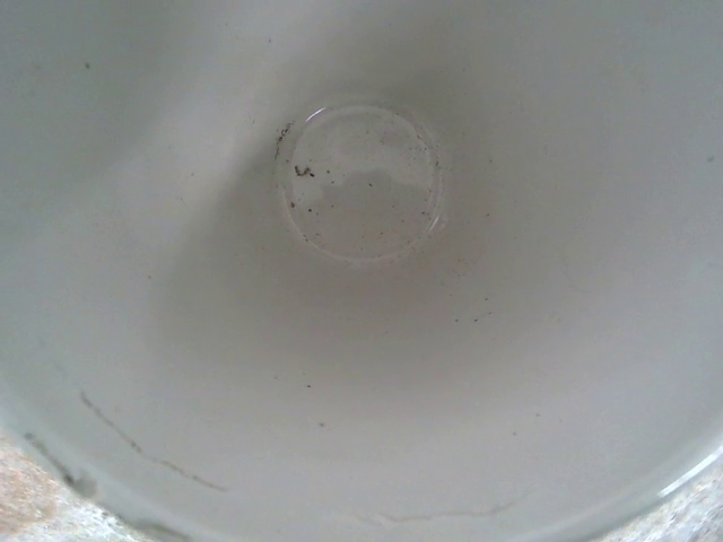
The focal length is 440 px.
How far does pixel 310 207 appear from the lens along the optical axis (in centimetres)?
12.5

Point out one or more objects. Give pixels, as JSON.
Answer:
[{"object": "cup", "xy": [362, 283]}]

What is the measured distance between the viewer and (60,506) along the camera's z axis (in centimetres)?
17.0

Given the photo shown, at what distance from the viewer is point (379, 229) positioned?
12.6 cm

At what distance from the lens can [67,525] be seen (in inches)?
6.74

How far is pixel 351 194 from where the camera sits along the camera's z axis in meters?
0.125

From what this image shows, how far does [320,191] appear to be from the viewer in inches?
4.92
